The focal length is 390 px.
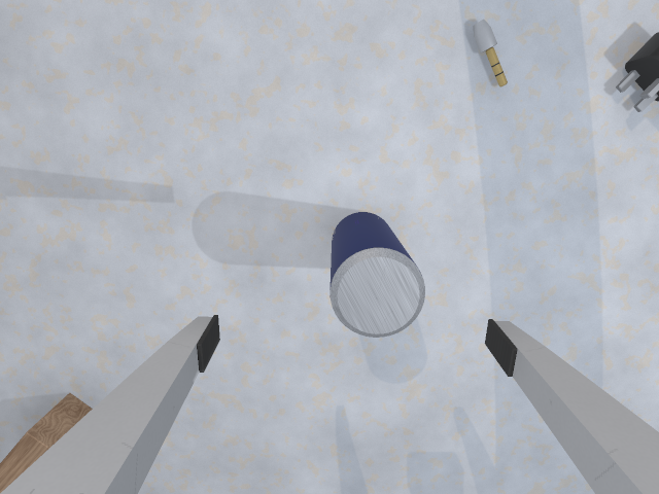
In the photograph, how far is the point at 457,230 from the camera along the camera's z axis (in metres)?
0.342

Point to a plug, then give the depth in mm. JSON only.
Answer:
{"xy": [486, 44], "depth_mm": 296}

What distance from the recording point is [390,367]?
37.5 cm

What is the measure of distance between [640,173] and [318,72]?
279 mm

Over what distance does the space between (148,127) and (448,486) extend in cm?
44.7

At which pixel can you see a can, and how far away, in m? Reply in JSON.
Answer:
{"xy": [373, 278], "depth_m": 0.213}

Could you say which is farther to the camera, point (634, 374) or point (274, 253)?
point (634, 374)

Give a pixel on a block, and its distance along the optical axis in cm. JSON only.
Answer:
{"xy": [41, 437], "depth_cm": 33.7}

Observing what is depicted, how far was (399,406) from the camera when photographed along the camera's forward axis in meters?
0.385

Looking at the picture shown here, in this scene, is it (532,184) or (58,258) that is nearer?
(532,184)

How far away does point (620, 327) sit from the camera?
0.362m

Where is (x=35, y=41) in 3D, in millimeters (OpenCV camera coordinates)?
(-231, -162, 311)

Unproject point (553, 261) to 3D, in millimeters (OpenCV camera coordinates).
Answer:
(198, 13, 348)

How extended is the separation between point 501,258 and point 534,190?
0.063 m

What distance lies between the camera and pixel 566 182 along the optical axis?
0.331m

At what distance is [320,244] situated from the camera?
347 mm

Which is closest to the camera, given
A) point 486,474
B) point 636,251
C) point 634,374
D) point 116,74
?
point 116,74

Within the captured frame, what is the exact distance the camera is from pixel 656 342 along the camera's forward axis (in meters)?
0.365

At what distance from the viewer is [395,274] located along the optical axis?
213mm

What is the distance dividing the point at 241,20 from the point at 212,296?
0.231 metres
